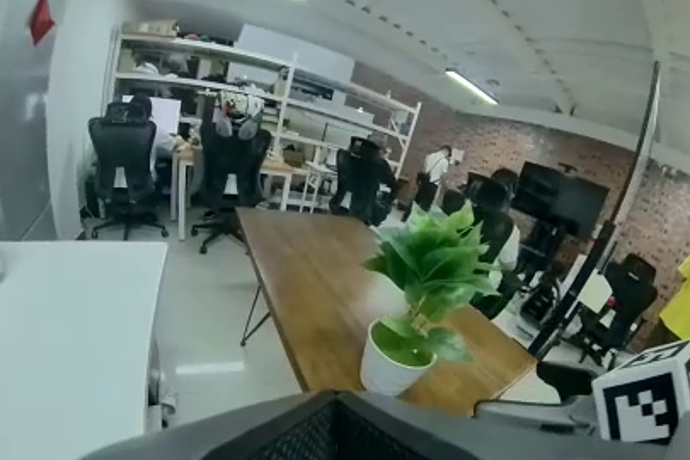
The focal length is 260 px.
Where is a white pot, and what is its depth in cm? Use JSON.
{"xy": [389, 377], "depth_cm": 31.8}
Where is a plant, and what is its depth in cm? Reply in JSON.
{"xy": [433, 259], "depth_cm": 28.6}
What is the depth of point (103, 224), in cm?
203.6
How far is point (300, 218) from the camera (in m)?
1.053
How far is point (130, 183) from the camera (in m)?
1.827
